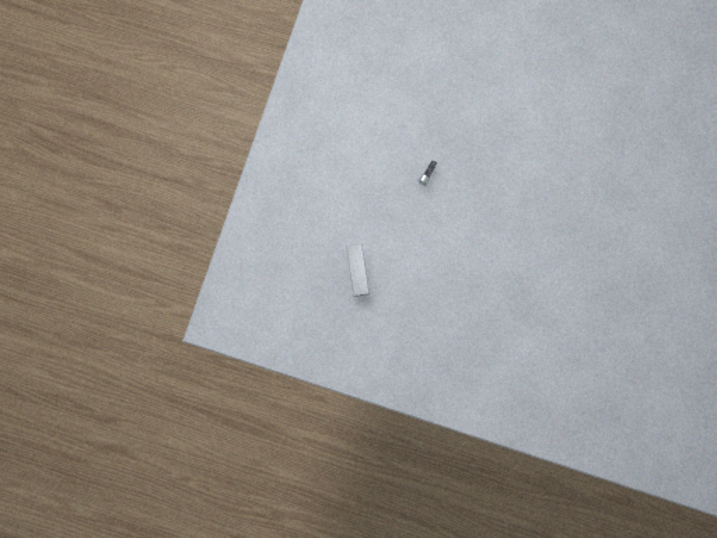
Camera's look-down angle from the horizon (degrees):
84
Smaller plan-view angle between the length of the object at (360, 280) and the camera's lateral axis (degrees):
82
